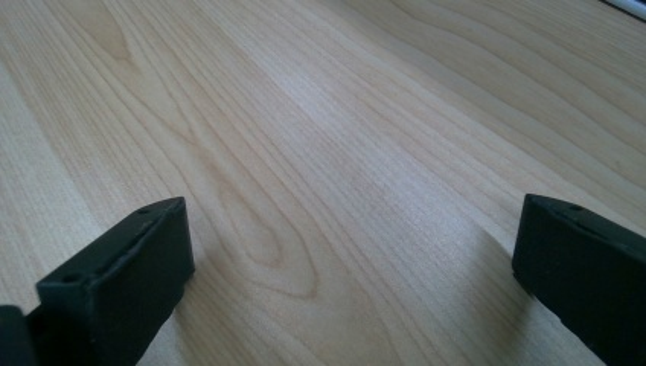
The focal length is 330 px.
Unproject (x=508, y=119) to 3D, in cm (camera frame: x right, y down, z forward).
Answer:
(6.7, -2.3, 11.9)

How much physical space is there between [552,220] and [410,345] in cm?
4.6

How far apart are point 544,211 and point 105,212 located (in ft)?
0.397

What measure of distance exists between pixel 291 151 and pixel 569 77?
0.367ft

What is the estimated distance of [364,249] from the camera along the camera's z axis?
0.098 m

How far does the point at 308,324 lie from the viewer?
8.8 cm

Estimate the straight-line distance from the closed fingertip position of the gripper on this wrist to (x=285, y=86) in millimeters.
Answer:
51

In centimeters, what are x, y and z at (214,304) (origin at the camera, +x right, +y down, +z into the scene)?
(-3.0, 3.3, 9.1)

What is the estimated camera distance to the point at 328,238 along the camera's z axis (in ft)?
0.325

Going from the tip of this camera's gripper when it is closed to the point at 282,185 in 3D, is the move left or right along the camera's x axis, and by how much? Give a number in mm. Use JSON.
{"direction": "left", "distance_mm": 22}

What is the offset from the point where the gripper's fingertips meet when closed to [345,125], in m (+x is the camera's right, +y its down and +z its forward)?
(-0.001, -0.027, 0.005)

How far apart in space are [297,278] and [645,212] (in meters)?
0.109

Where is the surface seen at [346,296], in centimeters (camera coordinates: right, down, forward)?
(0.7, 3.2, 9.2)

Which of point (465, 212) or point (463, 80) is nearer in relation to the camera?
point (465, 212)

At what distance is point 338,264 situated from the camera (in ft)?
0.314

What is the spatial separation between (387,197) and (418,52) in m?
0.067

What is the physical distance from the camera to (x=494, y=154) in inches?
4.43

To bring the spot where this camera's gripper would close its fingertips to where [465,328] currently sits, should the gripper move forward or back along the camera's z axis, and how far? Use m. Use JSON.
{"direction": "back", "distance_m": 0.024}

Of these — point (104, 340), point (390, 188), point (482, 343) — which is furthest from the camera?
point (390, 188)

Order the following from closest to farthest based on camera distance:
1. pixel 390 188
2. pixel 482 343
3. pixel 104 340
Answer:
pixel 104 340, pixel 482 343, pixel 390 188

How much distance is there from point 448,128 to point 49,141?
0.460 feet

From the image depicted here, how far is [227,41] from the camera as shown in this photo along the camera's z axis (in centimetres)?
13.7

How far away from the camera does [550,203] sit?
0.247 feet

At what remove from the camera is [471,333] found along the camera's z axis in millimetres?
87

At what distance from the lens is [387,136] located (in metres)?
0.116

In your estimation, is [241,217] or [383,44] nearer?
[241,217]

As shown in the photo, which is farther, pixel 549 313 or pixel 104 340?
pixel 549 313
